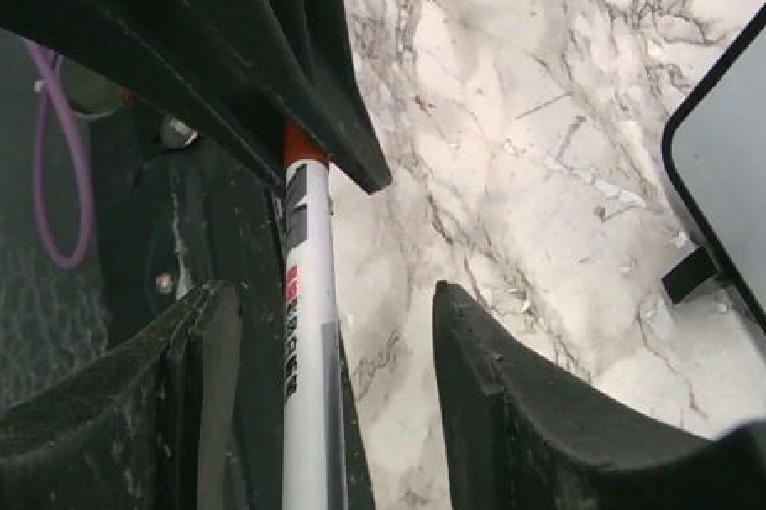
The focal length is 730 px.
Input: Tell me the gap between the fingertips and the marker @ 313,440. Use a full sentence.
Output: The marker @ 313,440 is located 3.3 centimeters from the end effector's fingertips.
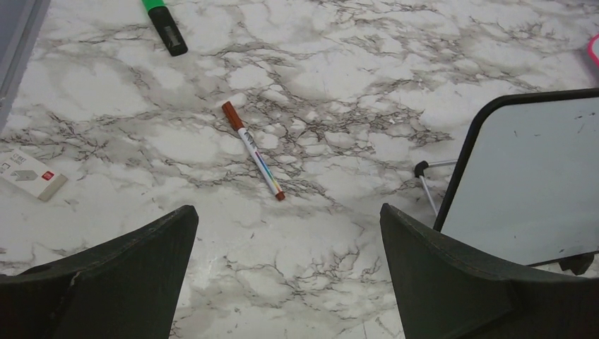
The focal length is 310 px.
Input: Tell me the gap between the fingertips and the small white box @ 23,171. Use a full sentence.
Output: The small white box is located 31.5 centimeters from the end effector's fingertips.
